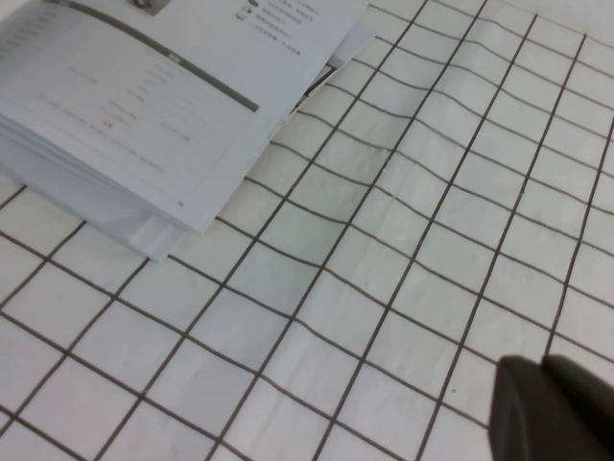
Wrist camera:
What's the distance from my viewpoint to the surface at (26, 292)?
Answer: The camera is 341 millimetres from the surface at (26, 292).
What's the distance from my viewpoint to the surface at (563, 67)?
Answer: The camera is 537 millimetres from the surface at (563, 67).
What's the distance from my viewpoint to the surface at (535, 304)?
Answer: The camera is 398 millimetres from the surface at (535, 304).
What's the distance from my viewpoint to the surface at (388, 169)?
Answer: The camera is 438 millimetres from the surface at (388, 169).
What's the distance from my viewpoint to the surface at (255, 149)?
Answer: The camera is 416 millimetres from the surface at (255, 149).
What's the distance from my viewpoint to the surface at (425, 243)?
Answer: The camera is 409 millimetres from the surface at (425, 243).
